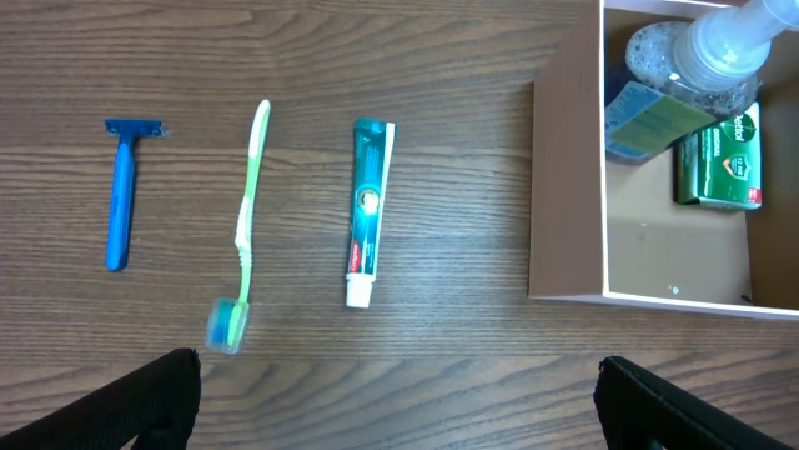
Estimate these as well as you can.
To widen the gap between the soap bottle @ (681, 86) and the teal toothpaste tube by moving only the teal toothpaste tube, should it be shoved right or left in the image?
Left.
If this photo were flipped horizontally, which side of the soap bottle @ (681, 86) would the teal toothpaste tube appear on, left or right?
Right.
